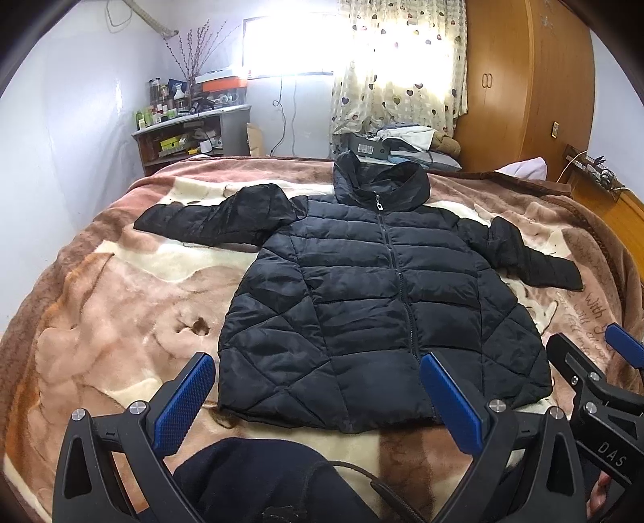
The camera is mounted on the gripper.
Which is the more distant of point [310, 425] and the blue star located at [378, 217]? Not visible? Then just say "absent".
absent
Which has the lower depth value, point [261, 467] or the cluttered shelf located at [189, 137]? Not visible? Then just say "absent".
point [261, 467]
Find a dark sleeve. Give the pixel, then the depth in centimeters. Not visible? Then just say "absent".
[231, 218], 49.2 cm
